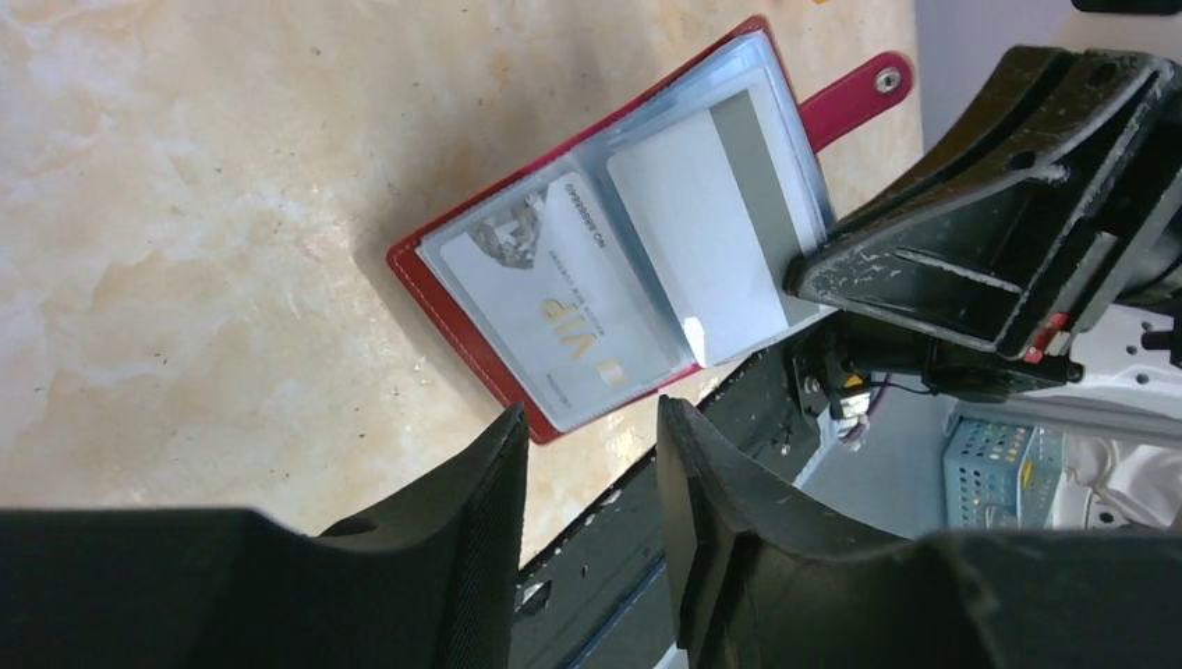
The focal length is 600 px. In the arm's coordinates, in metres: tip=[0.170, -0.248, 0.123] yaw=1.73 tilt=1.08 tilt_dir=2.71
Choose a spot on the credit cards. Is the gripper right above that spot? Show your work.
Credit cards: pixel (558, 298)
Going straight down, the gripper lands at: (390, 375)
Gap right in the image ≈ 0.036 m
Gap up in the image ≈ 0.029 m
Image right, in the arm's axes = (cos(yaw), sin(yaw)) = (cos(1.73), sin(1.73)) = (-0.159, 0.987)
Image up, in the arm's axes = (-sin(yaw), cos(yaw)) = (-0.987, -0.159)
Move = gap right × image right + gap up × image up = 0.036 × (-0.159, 0.987) + 0.029 × (-0.987, -0.159) = (-0.034, 0.031) m
New position = tip + move = (0.170, -0.248) + (-0.034, 0.031) = (0.136, -0.217) m
Length of the move = √((-0.034)² + 0.031²) = 0.046 m
Lined up (within 0.02 m)? 0.046 ≥ 0.02, so no
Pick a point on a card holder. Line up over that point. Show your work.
Card holder: pixel (414, 269)
Going straight down, the gripper lands at: (390, 375)
Gap right in the image ≈ 0.000 m
Gap up in the image ≈ 0.039 m
Image right, in the arm's axes = (cos(yaw), sin(yaw)) = (cos(1.73), sin(1.73)) = (-0.159, 0.987)
Image up, in the arm's axes = (-sin(yaw), cos(yaw)) = (-0.987, -0.159)
Move = gap right × image right + gap up × image up = 0.000 × (-0.159, 0.987) + 0.039 × (-0.987, -0.159) = (-0.038, -0.006) m
New position = tip + move = (0.170, -0.248) + (-0.038, -0.006) = (0.132, -0.254) m
Length of the move = √((-0.038)² + (-0.006)²) = 0.038 m
Lined up already (within 0.02 m)? 0.038 ≥ 0.02, so no
